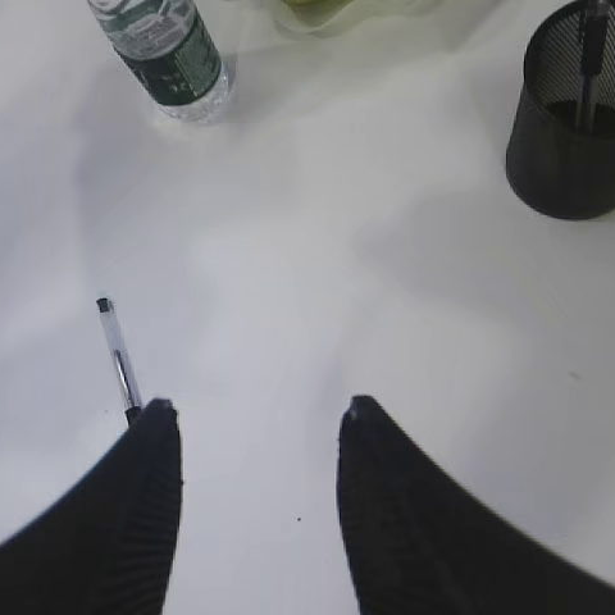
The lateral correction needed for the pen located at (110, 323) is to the left.
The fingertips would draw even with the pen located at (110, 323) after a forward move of 30 centimetres.
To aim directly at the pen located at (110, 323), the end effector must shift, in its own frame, down.
